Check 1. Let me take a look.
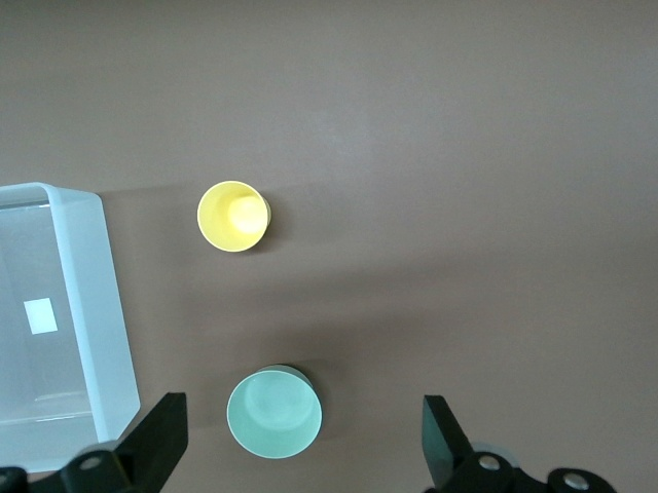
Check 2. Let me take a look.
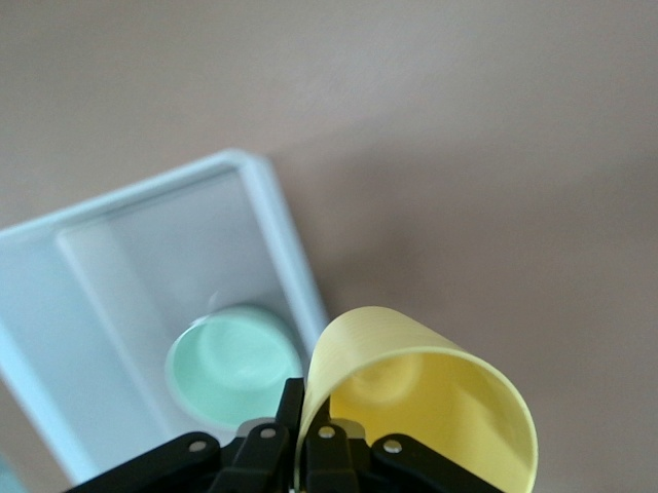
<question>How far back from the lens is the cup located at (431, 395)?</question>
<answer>197 millimetres</answer>
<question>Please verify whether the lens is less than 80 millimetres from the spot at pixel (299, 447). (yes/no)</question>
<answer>no</answer>
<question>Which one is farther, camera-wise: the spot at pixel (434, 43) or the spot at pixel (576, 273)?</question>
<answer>the spot at pixel (576, 273)</answer>
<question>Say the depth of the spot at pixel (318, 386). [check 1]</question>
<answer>549 millimetres</answer>
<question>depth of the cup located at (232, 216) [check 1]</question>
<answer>507 millimetres</answer>
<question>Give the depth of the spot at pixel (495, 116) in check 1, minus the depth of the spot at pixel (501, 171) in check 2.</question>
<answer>142 millimetres</answer>
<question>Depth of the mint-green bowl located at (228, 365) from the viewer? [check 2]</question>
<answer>400 millimetres</answer>
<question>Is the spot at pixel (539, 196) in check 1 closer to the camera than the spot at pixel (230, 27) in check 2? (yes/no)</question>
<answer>no</answer>
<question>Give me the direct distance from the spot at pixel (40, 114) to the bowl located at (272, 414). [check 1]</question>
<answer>491 millimetres</answer>
